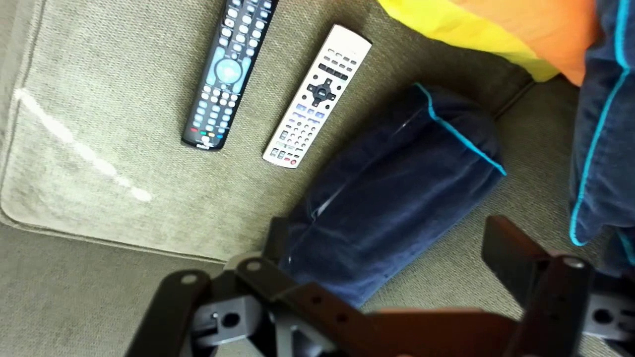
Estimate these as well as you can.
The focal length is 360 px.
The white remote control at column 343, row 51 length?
It comes to about 18.9 cm.
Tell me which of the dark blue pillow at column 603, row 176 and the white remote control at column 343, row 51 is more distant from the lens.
the white remote control
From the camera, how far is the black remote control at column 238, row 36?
I'd say 36.1 cm.
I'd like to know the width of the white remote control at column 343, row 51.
4.9 cm, roughly.
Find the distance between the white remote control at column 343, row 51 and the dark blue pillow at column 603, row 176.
I get 26.6 cm.
